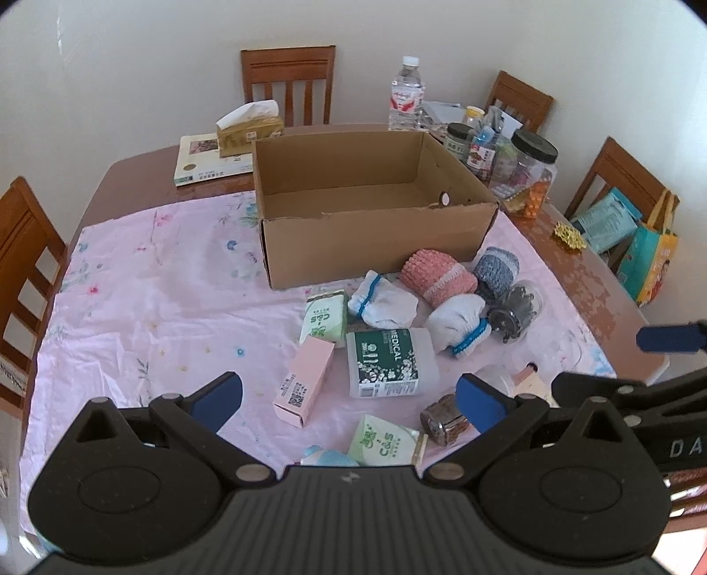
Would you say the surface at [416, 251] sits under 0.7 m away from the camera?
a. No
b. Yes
b
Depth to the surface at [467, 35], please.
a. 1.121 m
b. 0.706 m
a
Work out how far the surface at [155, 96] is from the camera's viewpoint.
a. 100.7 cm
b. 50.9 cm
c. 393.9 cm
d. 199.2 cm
a
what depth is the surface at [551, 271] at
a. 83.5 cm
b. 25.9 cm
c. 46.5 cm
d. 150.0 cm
c
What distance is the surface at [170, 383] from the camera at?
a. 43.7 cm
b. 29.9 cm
b
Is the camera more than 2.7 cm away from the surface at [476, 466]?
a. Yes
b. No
a
